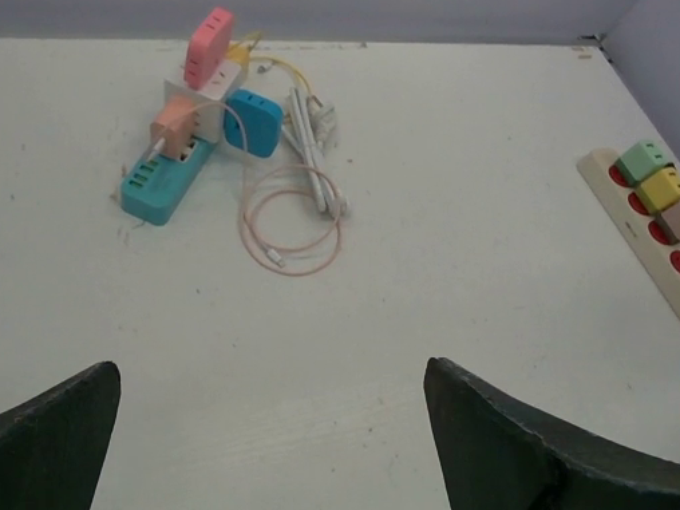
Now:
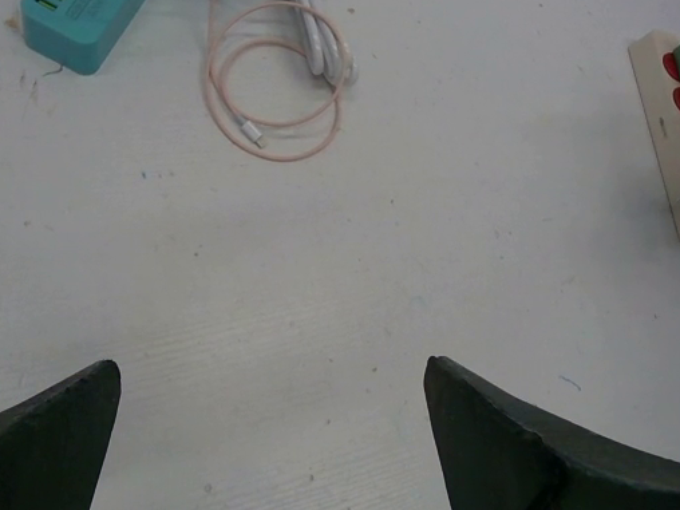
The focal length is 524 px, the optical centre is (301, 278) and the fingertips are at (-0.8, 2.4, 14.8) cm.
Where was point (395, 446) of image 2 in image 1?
[388, 490]
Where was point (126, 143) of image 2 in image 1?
[186, 270]
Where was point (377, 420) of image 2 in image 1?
[373, 469]
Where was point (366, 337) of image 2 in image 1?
[362, 405]
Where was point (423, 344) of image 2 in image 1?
[410, 410]
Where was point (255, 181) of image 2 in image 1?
[277, 291]
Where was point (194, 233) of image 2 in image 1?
[234, 331]
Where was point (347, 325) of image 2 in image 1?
[348, 396]
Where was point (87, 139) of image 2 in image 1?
[160, 269]
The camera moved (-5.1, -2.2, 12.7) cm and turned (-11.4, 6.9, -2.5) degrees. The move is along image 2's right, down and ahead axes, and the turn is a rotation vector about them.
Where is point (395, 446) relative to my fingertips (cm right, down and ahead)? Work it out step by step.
In image 1: (388, 490)
Lens distortion: small
Without the rotation = (388, 490) rotated by (11.4, -6.9, 2.5) degrees = (314, 377)
Shift in x = 314 - 395 = -81 px
Pixels from centre = 314 - 301 = 13 px
Depth = (focal length * move right - pixels from centre * move ahead) / shift = (524 * (-5.1) - 13 * 12.7) / (-81) = (-2672.4 - 165.1) / (-81) = -2837.5 / (-81) = 35.0 cm
Right of the camera = (x - centre x) * depth / focal length = (395 - 301) * 35.0 / 524 = 6.3 cm
Down from the camera = (y - centre y) * depth / focal length = (446 - 278) * 35.0 / 524 = 11.2 cm
From the fingertips = (right, down, depth) - fingertips = (6.3, 11.2, 35.0) - (-0.8, 2.4, 14.8) = (7.1, 8.8, 20.2) cm
Would the fingertips close on that exact spot? no
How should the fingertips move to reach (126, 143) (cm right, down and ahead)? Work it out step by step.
In image 1: (186, 270)
Lens distortion: small
Without the rotation = (186, 270) rotated by (11.4, -6.9, 2.5) degrees = (117, 155)
Shift in y = 155 - 143 = 12 px
Pixels from centre = 155 - 278 = -123 px
Depth = (focal length * move down - pixels from centre * move ahead) / shift = (524 * (-2.2) - (-123) * 12.7) / 12 = (-1152.8 - (-1562.1)) / 12 = 409.3 / 12 = 34.1 cm
Right of the camera = (x - centre x) * depth / focal length = (126 - 301) * 34.1 / 524 = -11.4 cm
Down from the camera = (y - centre y) * depth / focal length = (143 - 278) * 34.1 / 524 = -8.8 cm
From the fingertips = (right, down, depth) - fingertips = (-11.4, -8.8, 34.1) - (-0.8, 2.4, 14.8) = (-10.6, -11.2, 19.3) cm
Would the fingertips close on that exact spot? no
